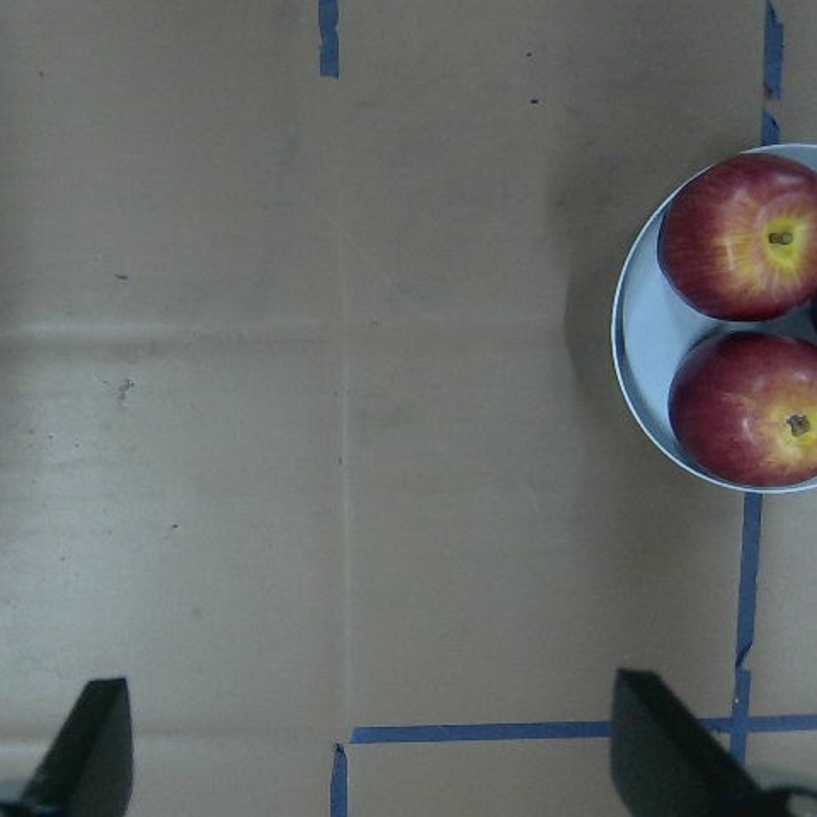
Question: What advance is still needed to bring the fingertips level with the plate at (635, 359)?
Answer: 28.1 centimetres forward.

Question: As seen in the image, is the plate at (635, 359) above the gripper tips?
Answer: Yes.

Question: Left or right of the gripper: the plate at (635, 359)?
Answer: Right.

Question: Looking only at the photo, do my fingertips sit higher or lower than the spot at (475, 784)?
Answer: Higher.

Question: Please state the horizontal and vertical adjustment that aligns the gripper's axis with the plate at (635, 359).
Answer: 16.6 centimetres right / 5.4 centimetres up.

